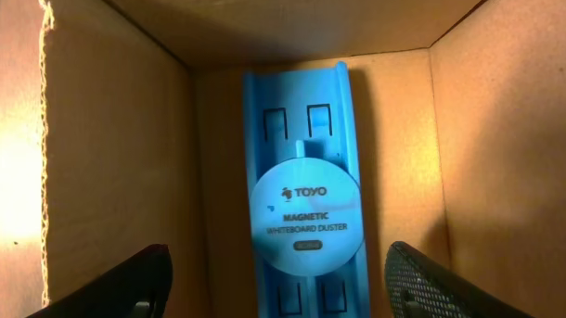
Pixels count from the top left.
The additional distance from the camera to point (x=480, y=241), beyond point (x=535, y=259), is 3.0 cm.
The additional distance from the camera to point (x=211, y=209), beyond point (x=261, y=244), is 3.1 cm.
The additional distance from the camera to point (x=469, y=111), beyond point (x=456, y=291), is 6.8 cm.
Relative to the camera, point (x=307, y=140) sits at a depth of 15.1 cm.
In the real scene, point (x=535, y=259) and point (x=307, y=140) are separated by 9.7 cm, point to point.
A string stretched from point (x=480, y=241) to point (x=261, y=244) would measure 9.6 cm.
